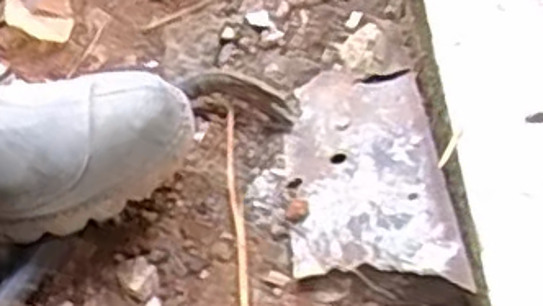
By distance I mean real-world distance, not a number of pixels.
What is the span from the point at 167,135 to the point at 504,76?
0.18 m

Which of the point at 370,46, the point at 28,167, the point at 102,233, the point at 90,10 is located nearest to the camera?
the point at 28,167

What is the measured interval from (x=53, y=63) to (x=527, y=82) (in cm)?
32.1

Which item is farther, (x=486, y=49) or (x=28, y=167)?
(x=486, y=49)

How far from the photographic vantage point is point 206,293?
0.47 m

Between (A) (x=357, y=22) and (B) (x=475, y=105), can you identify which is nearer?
(B) (x=475, y=105)

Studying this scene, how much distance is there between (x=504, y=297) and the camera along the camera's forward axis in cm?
40.6

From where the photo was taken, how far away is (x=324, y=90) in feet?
1.81

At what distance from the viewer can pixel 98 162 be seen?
1.467 feet

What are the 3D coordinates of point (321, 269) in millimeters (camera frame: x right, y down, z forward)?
(24, 57, 461)

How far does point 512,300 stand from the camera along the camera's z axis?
40.5 centimetres

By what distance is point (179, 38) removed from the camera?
618 mm

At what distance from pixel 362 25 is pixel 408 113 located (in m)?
0.11

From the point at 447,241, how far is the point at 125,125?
165 mm

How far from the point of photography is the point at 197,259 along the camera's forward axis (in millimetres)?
482

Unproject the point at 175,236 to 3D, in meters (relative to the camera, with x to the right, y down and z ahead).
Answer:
(-0.051, 0.044, 0.493)

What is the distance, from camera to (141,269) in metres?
0.48

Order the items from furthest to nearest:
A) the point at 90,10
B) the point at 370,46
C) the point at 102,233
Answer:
the point at 90,10 > the point at 370,46 > the point at 102,233

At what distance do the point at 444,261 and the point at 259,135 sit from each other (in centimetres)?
15.4

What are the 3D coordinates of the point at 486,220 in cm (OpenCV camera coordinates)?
(9.9, 3.1, 43.4)

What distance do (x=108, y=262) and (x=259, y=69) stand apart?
17.1 centimetres

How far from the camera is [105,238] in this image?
503 millimetres

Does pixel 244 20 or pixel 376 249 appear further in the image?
pixel 244 20
